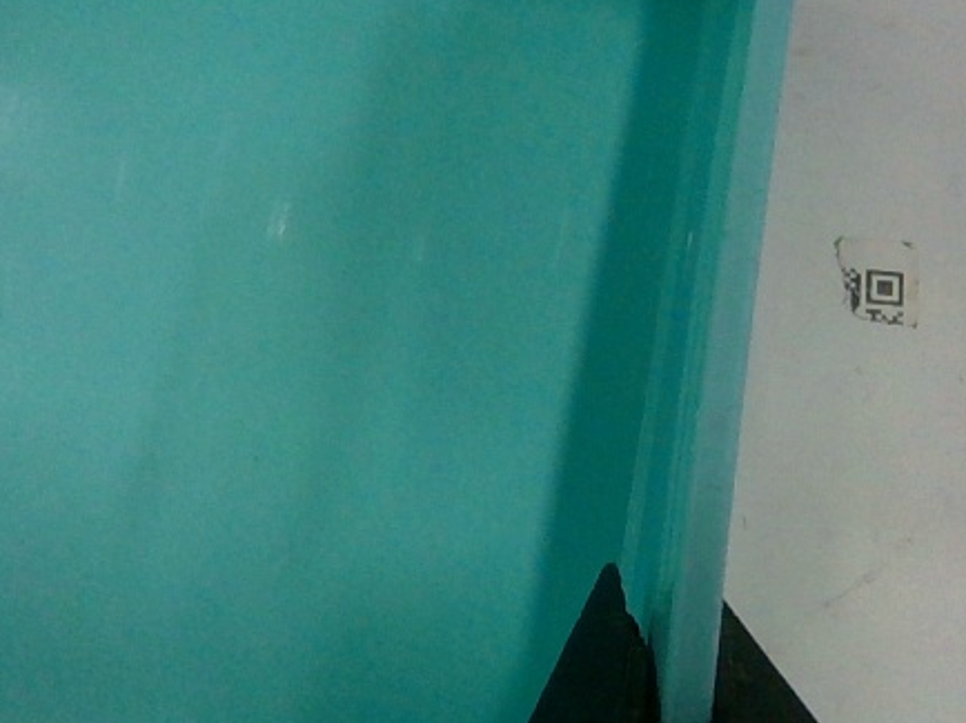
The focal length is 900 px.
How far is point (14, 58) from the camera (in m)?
0.22
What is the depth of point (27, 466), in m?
0.19
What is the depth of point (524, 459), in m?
0.19
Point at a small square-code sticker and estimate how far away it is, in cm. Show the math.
Pixel: (878, 268)
Endpoints: (844, 282), (918, 282)
Span in the image = 918 - 844 = 74 px
Real span ≈ 1.6 cm
Depth = focal length * real span / span in the image = 900 * 1.6 / 74 = 19.5 cm
